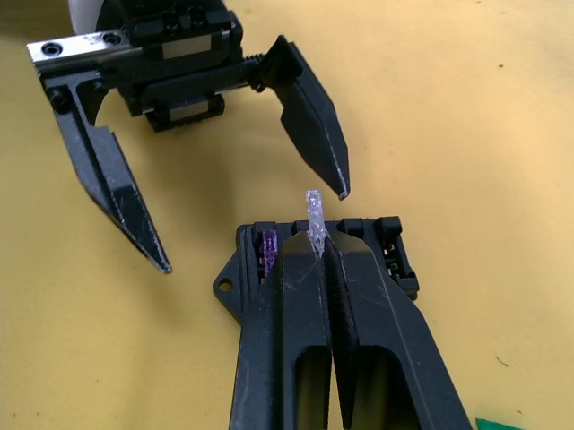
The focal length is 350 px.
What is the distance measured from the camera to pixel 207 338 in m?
0.136

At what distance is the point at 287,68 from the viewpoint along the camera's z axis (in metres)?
0.157

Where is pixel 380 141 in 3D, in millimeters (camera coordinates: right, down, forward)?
(51, -39, 201)

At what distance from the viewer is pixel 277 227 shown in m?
0.137

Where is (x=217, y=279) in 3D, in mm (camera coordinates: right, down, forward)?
(-29, 27, 140)

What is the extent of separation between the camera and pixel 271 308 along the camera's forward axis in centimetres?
6.6

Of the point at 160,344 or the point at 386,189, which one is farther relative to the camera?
the point at 386,189

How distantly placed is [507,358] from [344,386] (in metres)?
0.125

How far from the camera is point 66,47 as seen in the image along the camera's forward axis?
122 mm

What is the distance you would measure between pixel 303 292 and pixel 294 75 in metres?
0.113

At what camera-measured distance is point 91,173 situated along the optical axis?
11.4 cm

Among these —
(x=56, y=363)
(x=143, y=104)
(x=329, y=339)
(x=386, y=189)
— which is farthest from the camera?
(x=386, y=189)

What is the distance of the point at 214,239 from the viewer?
155mm

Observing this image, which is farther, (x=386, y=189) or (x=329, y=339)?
(x=386, y=189)

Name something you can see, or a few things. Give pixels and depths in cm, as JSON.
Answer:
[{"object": "pale whitish fuse", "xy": [313, 216], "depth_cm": 9.9}]

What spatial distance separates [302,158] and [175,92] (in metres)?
0.063

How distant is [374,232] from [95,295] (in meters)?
0.113

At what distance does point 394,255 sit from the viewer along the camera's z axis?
0.148 metres
